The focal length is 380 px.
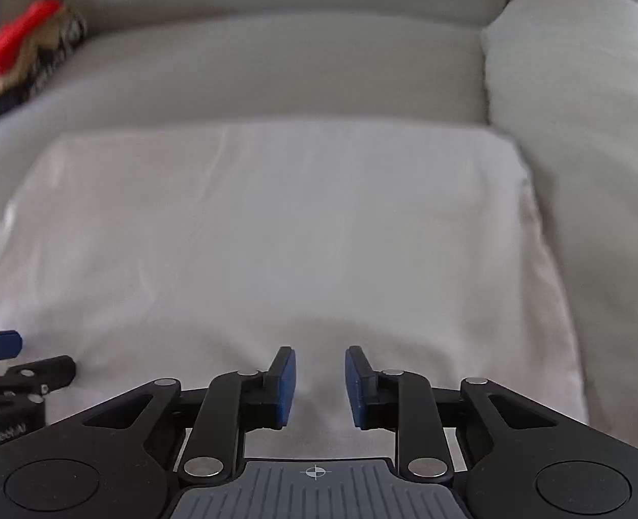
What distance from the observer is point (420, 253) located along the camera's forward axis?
0.742ft

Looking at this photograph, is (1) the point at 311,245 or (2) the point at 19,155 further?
(2) the point at 19,155

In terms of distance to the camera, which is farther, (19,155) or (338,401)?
(19,155)

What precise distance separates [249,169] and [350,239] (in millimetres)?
105

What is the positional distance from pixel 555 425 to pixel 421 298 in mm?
143

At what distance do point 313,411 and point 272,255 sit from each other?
0.10 metres

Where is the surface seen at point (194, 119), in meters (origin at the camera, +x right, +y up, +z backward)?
(-0.126, 0.144, -0.356)

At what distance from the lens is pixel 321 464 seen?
5.8cm

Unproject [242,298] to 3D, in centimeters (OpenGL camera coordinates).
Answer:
(-4.3, -2.2, -21.5)

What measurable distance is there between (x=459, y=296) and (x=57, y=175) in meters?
0.39

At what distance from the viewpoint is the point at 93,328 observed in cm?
20.8

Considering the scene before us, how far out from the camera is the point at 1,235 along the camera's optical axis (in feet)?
0.88

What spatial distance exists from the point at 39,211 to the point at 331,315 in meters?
0.29

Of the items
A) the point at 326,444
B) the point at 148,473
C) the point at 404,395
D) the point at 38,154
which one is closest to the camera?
the point at 148,473

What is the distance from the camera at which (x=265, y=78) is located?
0.39 m

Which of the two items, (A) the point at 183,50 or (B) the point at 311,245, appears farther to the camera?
(A) the point at 183,50

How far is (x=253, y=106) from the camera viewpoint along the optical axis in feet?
1.18

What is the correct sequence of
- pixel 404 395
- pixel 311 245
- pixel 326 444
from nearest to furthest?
pixel 404 395
pixel 326 444
pixel 311 245

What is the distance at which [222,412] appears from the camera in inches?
2.96

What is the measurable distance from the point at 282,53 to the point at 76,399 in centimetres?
43.1

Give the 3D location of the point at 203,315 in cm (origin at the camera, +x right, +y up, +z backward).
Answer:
(-6.6, -3.1, -20.9)

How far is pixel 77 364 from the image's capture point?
0.19 meters

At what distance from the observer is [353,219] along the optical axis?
0.812 ft
